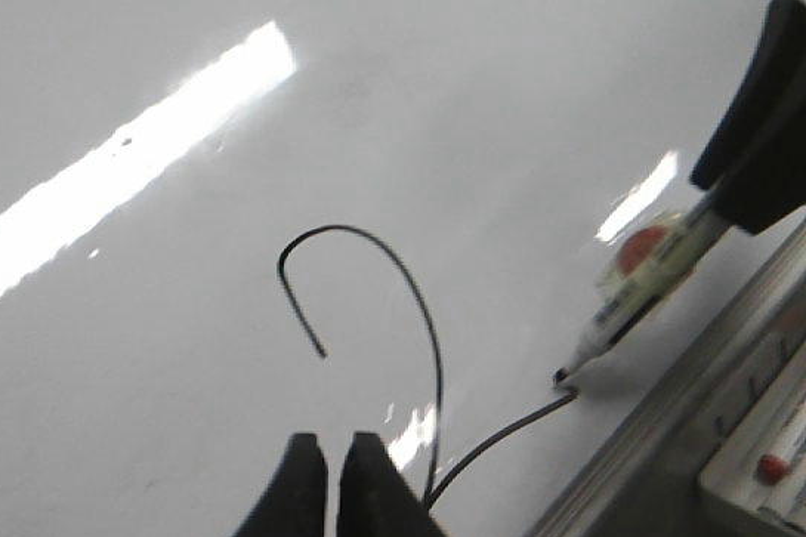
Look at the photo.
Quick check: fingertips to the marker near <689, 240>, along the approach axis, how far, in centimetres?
15.9 centimetres

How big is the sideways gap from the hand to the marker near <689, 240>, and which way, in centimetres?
13.4 centimetres to the right

